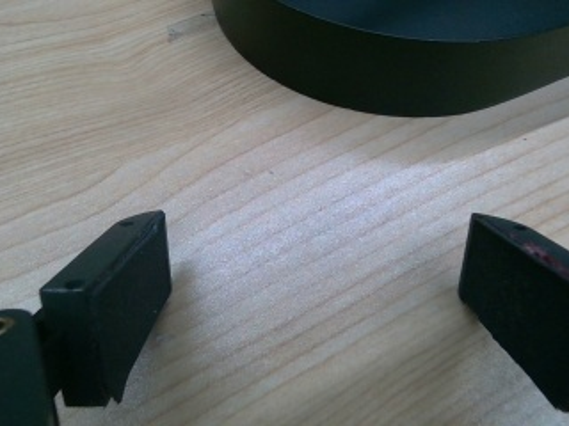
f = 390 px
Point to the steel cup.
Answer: Can't see any steel cup.
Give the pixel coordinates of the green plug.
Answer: Green plug not visible.
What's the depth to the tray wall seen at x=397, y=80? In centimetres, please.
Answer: 12.5 cm.
